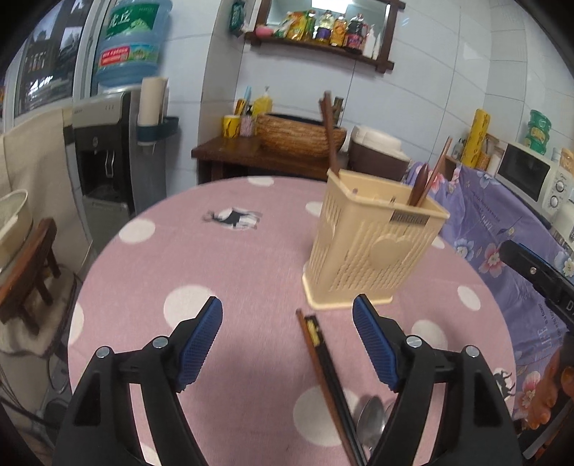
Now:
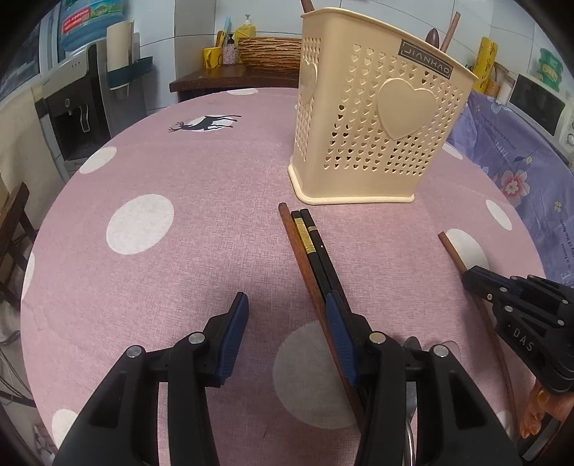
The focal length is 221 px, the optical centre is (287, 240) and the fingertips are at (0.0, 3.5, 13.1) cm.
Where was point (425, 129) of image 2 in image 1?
[402, 260]
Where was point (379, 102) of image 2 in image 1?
[371, 251]
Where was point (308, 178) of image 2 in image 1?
[317, 293]
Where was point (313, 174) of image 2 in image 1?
[320, 291]
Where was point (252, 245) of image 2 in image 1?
[279, 337]
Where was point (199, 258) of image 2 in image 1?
[244, 344]
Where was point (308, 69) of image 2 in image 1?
[327, 225]
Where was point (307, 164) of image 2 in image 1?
[318, 286]
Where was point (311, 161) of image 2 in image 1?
[320, 284]
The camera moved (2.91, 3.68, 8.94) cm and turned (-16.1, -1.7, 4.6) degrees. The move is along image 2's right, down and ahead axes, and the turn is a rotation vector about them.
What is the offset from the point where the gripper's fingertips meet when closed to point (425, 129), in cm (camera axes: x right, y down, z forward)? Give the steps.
Match in image 1: (402, 260)
Lens distortion: too large to triangulate
Estimated depth ≈ 13.7 cm
Right of the camera ≈ 11.2 cm
Down from the camera ≈ -9.0 cm
From the fingertips = (right, down, depth) - fingertips = (11.2, -9.0, 13.7) - (0.0, 3.5, 13.1) = (11.2, -12.5, 0.6) cm
If I closed now, would that point be between the fingertips? no
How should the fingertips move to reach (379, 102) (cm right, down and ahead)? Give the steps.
Match in image 1: (371, 251)
Lens distortion: too large to triangulate
Estimated depth ≈ 11.6 cm
Right of the camera ≈ 6.1 cm
Down from the camera ≈ -9.2 cm
From the fingertips = (right, down, depth) - fingertips = (6.1, -9.2, 11.6) - (0.0, 3.5, 13.1) = (6.1, -12.7, -1.5) cm
If I closed now, would that point be between the fingertips? no
